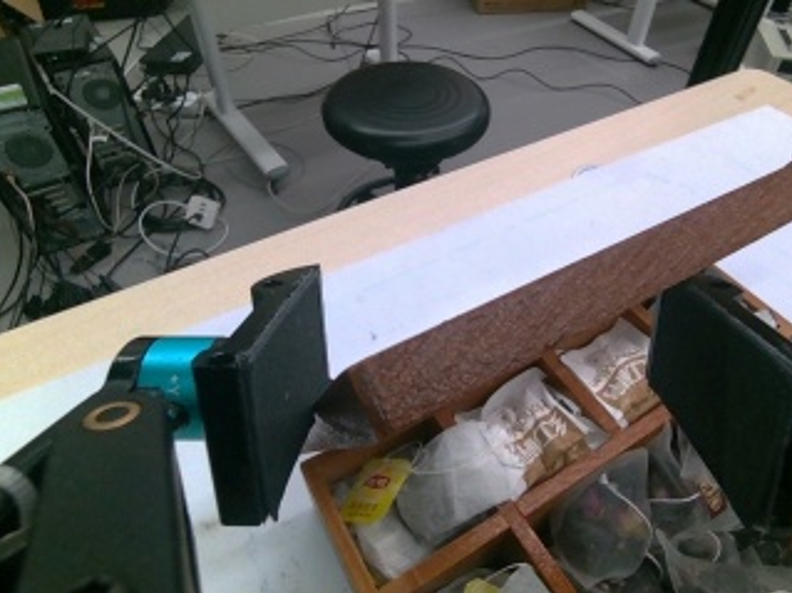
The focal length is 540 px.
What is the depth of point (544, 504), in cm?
22.4
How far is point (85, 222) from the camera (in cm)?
132.0
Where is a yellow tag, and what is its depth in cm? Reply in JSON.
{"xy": [386, 472], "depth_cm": 23.6}
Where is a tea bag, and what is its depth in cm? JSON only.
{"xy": [607, 363], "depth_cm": 27.7}
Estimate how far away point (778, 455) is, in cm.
7.4
